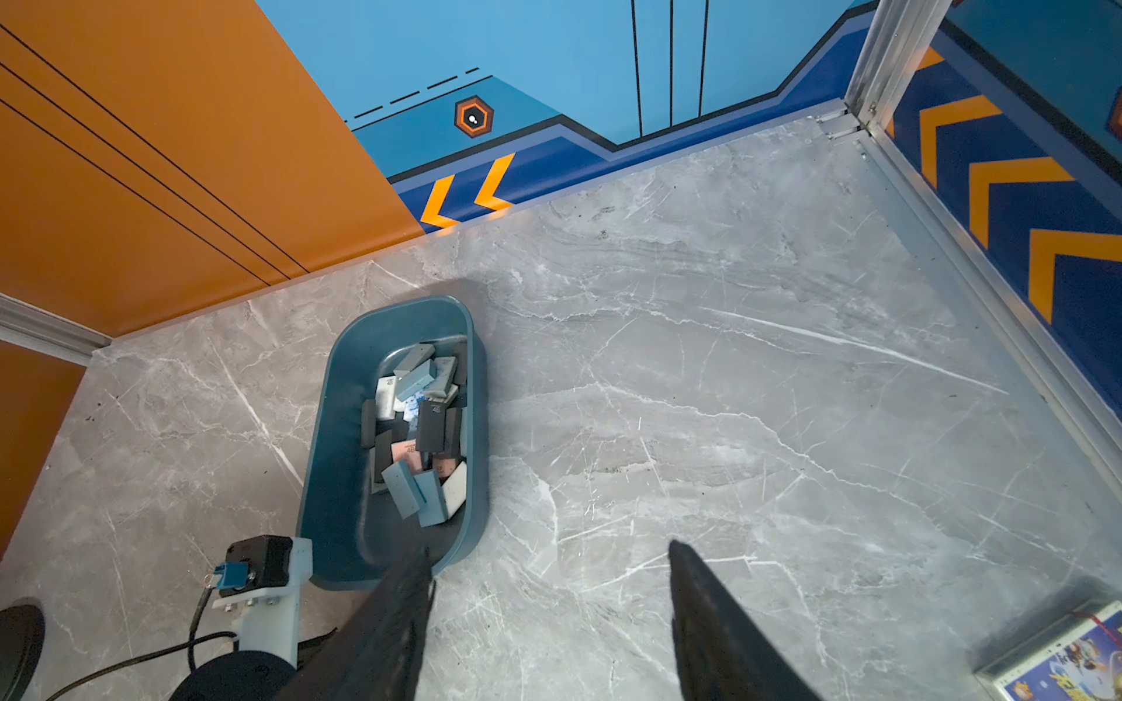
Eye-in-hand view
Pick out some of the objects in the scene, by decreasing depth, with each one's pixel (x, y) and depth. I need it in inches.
1. black rectangular box: [460, 378], 16.7 in
2. black rectangular box: [369, 427], 16.1 in
3. light blue rectangular box: [419, 378], 15.8 in
4. black rectangular box: [453, 414], 15.1 in
5. blue plastic bin: [356, 535], 15.1 in
6. black rectangular box: [430, 435], 14.6 in
7. light blue rectangular box: [433, 512], 14.0 in
8. light blue rectangular box: [406, 495], 13.8 in

